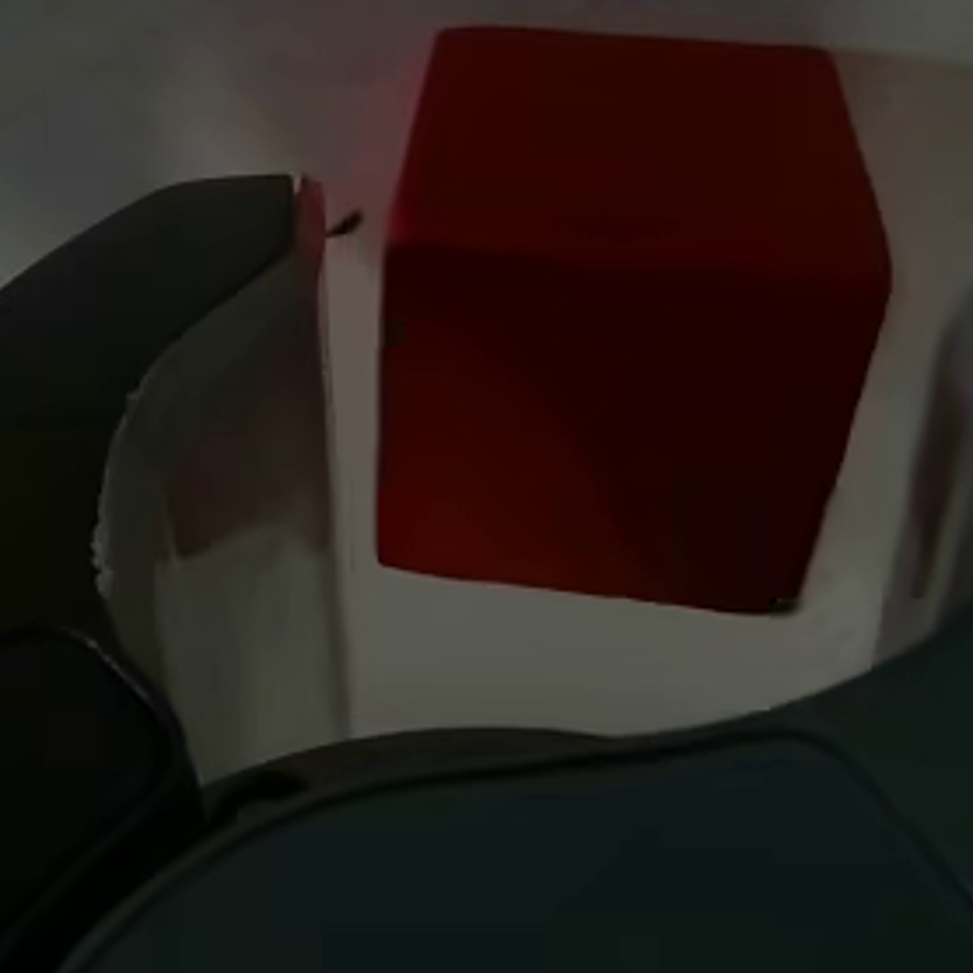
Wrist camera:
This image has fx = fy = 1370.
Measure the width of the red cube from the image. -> 38 millimeters
